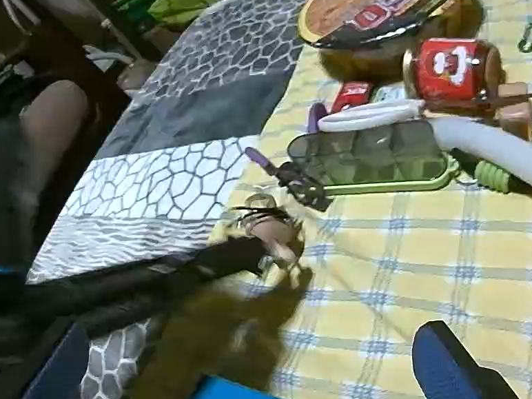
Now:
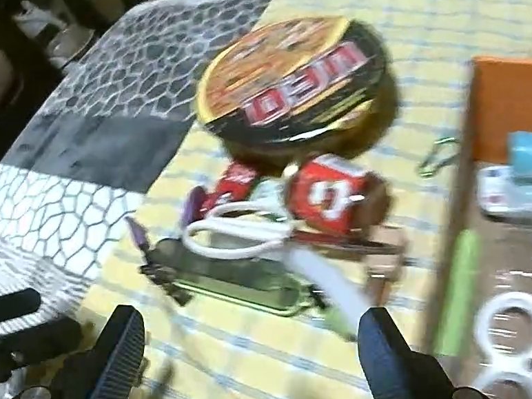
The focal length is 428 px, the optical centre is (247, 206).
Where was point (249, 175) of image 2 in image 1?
[363, 87]
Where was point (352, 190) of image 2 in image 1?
[470, 54]
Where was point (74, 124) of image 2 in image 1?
[169, 106]
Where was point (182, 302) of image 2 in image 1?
[322, 208]
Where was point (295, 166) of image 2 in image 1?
[410, 54]
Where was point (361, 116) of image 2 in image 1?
[457, 5]
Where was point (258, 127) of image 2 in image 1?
[367, 30]
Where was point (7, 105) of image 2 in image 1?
[86, 133]
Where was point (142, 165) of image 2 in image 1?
[251, 112]
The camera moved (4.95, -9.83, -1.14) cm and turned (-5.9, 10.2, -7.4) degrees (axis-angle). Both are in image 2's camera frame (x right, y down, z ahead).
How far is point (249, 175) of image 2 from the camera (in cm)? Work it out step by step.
Match in image 1: (363, 87)
Lens distortion: too large to triangulate
Depth by eye ≈ 34.7 cm
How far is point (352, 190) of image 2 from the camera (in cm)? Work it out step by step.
Match in image 1: (470, 54)
Lens distortion: too large to triangulate
Depth by eye ≈ 26.0 cm
